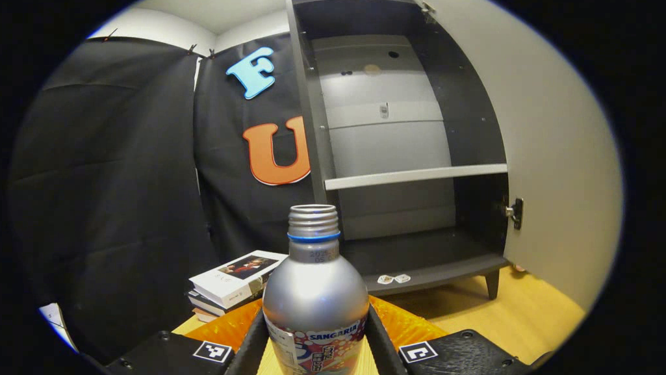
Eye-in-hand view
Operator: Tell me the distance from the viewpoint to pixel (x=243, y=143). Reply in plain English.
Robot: From the lens, pixel (x=243, y=143) is about 30.8 inches away.
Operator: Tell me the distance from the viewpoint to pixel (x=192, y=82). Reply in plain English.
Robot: From the lens, pixel (x=192, y=82) is about 28.8 inches away.
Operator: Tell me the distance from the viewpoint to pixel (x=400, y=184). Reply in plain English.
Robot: From the lens, pixel (x=400, y=184) is about 21.0 inches away.
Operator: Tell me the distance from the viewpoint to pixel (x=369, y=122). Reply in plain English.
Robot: From the lens, pixel (x=369, y=122) is about 21.9 inches away.
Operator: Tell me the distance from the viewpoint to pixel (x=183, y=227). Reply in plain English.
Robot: From the lens, pixel (x=183, y=227) is about 26.2 inches away.
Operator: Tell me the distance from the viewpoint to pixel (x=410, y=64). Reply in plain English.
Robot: From the lens, pixel (x=410, y=64) is about 21.5 inches away.
